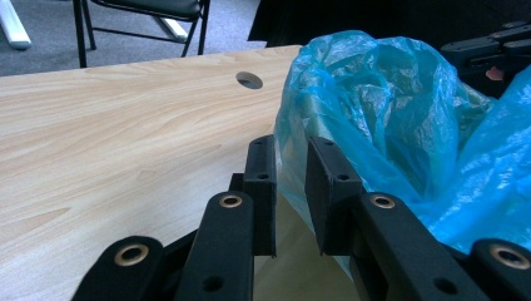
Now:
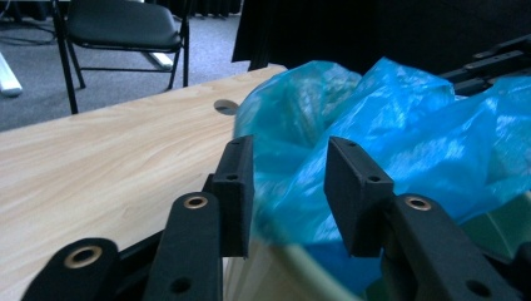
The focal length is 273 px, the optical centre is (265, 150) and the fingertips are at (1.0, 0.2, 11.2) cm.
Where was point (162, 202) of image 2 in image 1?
[179, 169]
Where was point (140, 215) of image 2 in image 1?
[156, 179]
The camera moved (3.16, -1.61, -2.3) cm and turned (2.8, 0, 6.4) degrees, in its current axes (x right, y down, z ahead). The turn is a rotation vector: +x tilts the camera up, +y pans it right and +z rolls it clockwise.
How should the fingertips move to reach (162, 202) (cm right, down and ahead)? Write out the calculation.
Same point in image 1: (179, 169)
Lens distortion: small
Without the rotation = (179, 169) rotated by (-2.8, 0, -6.4) degrees = (182, 192)
Shift in x = 182 - 162 = 20 px
Pixels from centre = 182 - 265 = -83 px
Depth = (focal length * move right - pixels from centre * move ahead) / shift = (273 * 3.16 - (-83) * (-2.3)) / 20 = (862.68 - 190.9) / 20 = 671.78 / 20 = 33.6 cm
Right of the camera = (x - centre x) * depth / focal length = (162 - 265) * 33.6 / 273 = -12.7 cm
Down from the camera = (y - centre y) * depth / focal length = (202 - 150) * 33.6 / 273 = 6.4 cm
Offset = (right, down, depth) - fingertips = (-12.7, 6.4, 33.6) - (1.0, 0.2, 11.2) = (-13.7, 6.2, 22.4) cm
If I closed now, would that point be between the fingertips? no
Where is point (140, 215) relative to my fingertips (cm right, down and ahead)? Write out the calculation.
Same point in image 1: (156, 179)
Lens distortion: small
Without the rotation = (156, 179) rotated by (-2.8, 0, -6.4) degrees = (160, 205)
Shift in x = 160 - 140 = 20 px
Pixels from centre = 160 - 265 = -105 px
Depth = (focal length * move right - pixels from centre * move ahead) / shift = (273 * 3.16 - (-105) * (-2.3)) / 20 = (862.68 - 241.5) / 20 = 621.18 / 20 = 31.1 cm
Right of the camera = (x - centre x) * depth / focal length = (140 - 265) * 31.1 / 273 = -14.2 cm
Down from the camera = (y - centre y) * depth / focal length = (215 - 150) * 31.1 / 273 = 7.4 cm
Offset = (right, down, depth) - fingertips = (-14.2, 7.4, 31.1) - (1.0, 0.2, 11.2) = (-15.2, 7.2, 19.9) cm
If I closed now, would that point be between the fingertips? no
